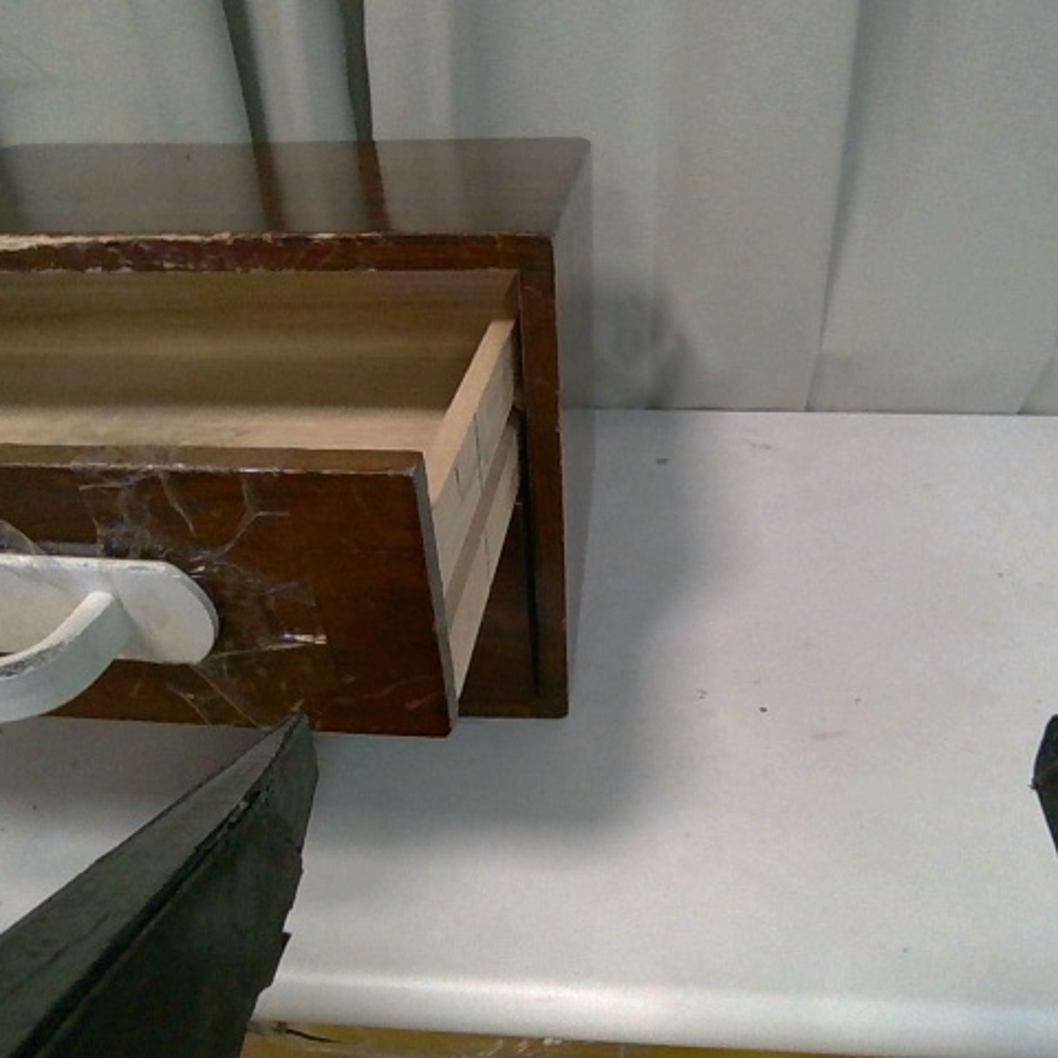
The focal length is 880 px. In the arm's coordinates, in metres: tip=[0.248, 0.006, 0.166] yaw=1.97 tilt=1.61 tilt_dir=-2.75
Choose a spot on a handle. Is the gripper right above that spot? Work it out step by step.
Handle: at (12, 631)
Going straight down, the gripper lands: below the picture
Error right in the picture ~ -0.148 m
Error up in the picture ~ 0.097 m
Picture right, in the arm's axes = (cos(yaw), sin(yaw)) = (cos(1.97), sin(1.97)) = (-0.389, 0.921)
Picture up, in the arm's axes = (-sin(yaw), cos(yaw)) = (-0.921, -0.389)
Move = error right * picture right + error up * picture up = -0.148 * (-0.389, 0.921) + 0.097 * (-0.921, -0.389) = (-0.032, -0.174) m
New position = tip + move = (0.248, 0.006) + (-0.032, -0.174) = (0.216, -0.168) m
Length of the move = sqrt((-0.032)**2 + (-0.174)**2) = 0.177 m
Lined up (within 0.02 m)? 0.177 >= 0.02, so no
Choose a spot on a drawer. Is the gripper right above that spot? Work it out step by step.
Drawer: at (298, 594)
Going straight down, the gripper lands: below the picture
Error right in the picture ~ -0.076 m
Error up in the picture ~ 0.094 m
Picture right, in the arm's axes = (cos(yaw), sin(yaw)) = (cos(1.97), sin(1.97)) = (-0.389, 0.921)
Picture up, in the arm's axes = (-sin(yaw), cos(yaw)) = (-0.921, -0.389)
Move = error right * picture right + error up * picture up = -0.076 * (-0.389, 0.921) + 0.094 * (-0.921, -0.389) = (-0.057, -0.107) m
New position = tip + move = (0.248, 0.006) + (-0.057, -0.107) = (0.191, -0.101) m
Length of the move = sqrt((-0.057)**2 + (-0.107)**2) = 0.121 m
Lined up (within 0.02 m)? 0.121 >= 0.02, so no
